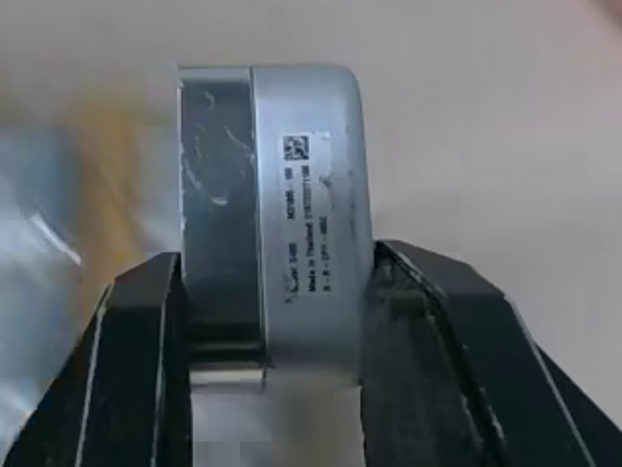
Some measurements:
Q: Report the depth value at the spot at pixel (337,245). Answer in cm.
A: 9.5 cm
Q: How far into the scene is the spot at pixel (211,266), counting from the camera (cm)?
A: 9.3 cm
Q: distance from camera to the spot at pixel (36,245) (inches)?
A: 7.6 in
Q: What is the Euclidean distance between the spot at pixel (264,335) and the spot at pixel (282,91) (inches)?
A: 1.2 in
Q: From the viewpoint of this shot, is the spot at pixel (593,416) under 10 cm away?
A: Yes
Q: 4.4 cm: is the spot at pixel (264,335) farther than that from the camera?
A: Yes
